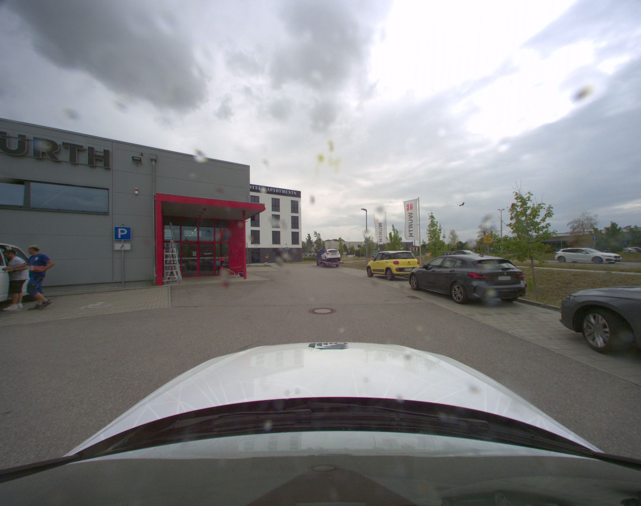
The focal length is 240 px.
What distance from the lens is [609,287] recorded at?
3.61m

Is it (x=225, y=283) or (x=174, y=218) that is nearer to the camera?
(x=225, y=283)

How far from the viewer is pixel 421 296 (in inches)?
325

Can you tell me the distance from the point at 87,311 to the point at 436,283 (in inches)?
410

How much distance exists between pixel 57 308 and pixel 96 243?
184 inches

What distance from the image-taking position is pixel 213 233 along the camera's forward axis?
1665 centimetres

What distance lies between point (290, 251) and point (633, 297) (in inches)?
1822

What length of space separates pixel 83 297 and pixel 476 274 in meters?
13.3

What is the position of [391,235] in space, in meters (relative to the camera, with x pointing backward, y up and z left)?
(-25.43, 1.72, -7.00)

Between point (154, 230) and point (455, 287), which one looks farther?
point (154, 230)

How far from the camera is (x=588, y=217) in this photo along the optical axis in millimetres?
33203

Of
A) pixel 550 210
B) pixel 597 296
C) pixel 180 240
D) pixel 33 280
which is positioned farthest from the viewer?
pixel 180 240

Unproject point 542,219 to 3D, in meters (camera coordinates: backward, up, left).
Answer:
(-11.36, 1.48, -10.31)

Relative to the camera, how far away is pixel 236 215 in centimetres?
1562

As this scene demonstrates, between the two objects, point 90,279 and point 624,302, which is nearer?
point 624,302

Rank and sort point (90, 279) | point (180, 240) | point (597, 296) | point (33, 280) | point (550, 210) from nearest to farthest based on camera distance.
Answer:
point (597, 296) → point (33, 280) → point (90, 279) → point (550, 210) → point (180, 240)

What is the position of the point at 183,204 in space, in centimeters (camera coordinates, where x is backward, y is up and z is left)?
(-1241, 238, 734)

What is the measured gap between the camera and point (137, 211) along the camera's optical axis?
11.4m

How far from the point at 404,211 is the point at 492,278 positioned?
18290mm

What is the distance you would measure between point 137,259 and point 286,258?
36248mm

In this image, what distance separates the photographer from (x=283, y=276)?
1555 cm

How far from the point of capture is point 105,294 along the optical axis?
9403 millimetres

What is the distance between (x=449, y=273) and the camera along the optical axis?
7609 millimetres
